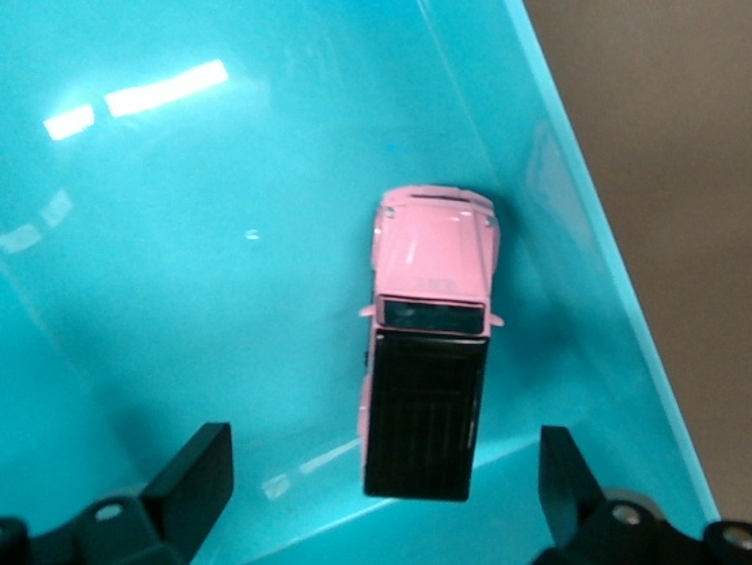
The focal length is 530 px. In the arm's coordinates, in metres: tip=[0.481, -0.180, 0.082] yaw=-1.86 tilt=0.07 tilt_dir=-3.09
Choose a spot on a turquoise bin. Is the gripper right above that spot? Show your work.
Turquoise bin: pixel (215, 88)
Where the gripper would land: (393, 388)
Error right in the image ≈ -0.076 m
Error up in the image ≈ 0.114 m
Image right, in the arm's axes = (cos(yaw), sin(yaw)) = (cos(-1.86), sin(-1.86)) = (-0.285, -0.958)
Image up, in the arm's axes = (-sin(yaw), cos(yaw)) = (0.958, -0.285)
Move = error right * image right + error up * image up = -0.076 * (-0.285, -0.958) + 0.114 * (0.958, -0.285) = (0.131, 0.040) m
Target = tip + move = (0.481, -0.180) + (0.131, 0.040) = (0.612, -0.140) m
Distance to move = sqrt(0.131^2 + 0.040^2) = 0.137 m
Lined up (within 0.02 m)? 0.137 >= 0.02, so no
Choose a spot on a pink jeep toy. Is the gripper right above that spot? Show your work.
Pink jeep toy: pixel (436, 231)
Where the gripper would land: (393, 388)
Error right in the image ≈ 0.017 m
Error up in the image ≈ 0.056 m
Image right, in the arm's axes = (cos(yaw), sin(yaw)) = (cos(-1.86), sin(-1.86)) = (-0.285, -0.958)
Image up, in the arm's axes = (-sin(yaw), cos(yaw)) = (0.958, -0.285)
Move = error right * image right + error up * image up = 0.017 * (-0.285, -0.958) + 0.056 * (0.958, -0.285) = (0.049, -0.032) m
Target = tip + move = (0.481, -0.180) + (0.049, -0.032) = (0.530, -0.212) m
Distance to move = sqrt(0.049^2 + (-0.032)^2) = 0.059 m
Lined up (within 0.02 m)? 0.059 >= 0.02, so no
